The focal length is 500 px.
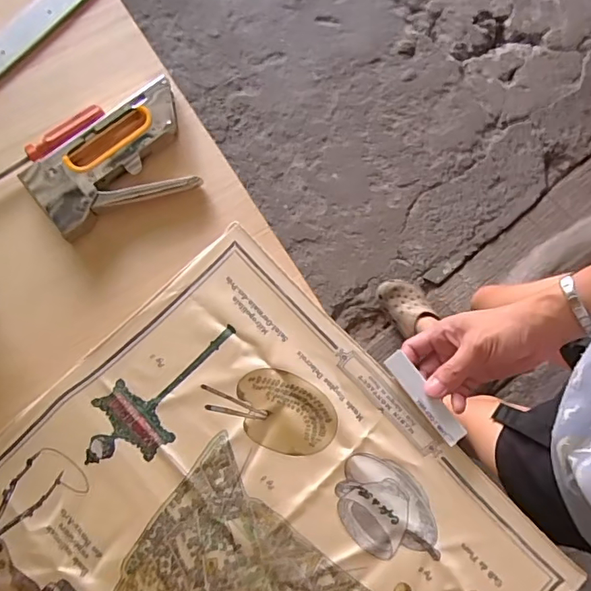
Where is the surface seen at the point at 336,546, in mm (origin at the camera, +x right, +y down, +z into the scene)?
(36, 218, 431)

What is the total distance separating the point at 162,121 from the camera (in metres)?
0.511

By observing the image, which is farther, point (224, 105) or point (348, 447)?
point (224, 105)

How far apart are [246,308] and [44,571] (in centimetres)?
28.3

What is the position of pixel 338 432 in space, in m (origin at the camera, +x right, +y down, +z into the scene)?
(0.039, 0.125, 0.452)

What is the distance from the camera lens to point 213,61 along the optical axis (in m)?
1.437

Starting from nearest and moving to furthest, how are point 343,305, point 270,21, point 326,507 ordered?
point 326,507 → point 343,305 → point 270,21

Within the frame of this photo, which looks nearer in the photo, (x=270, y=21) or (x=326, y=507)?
(x=326, y=507)

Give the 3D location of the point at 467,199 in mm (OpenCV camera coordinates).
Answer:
(482, -271, 1410)

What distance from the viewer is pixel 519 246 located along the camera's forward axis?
140.0cm

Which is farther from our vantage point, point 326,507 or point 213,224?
point 213,224

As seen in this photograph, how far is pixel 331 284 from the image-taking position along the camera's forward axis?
4.333ft

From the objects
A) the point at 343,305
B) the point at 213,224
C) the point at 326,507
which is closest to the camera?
the point at 326,507

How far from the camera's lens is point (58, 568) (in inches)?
16.51

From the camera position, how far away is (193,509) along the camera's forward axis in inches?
17.02

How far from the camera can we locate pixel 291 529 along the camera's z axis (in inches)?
17.09

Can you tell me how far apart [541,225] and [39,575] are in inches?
55.71

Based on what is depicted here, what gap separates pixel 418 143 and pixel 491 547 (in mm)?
1201

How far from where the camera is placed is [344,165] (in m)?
1.408

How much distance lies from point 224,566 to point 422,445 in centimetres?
20.2

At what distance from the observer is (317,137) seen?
1.417m

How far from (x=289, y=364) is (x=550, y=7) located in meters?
1.689

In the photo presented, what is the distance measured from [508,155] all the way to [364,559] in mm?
1330
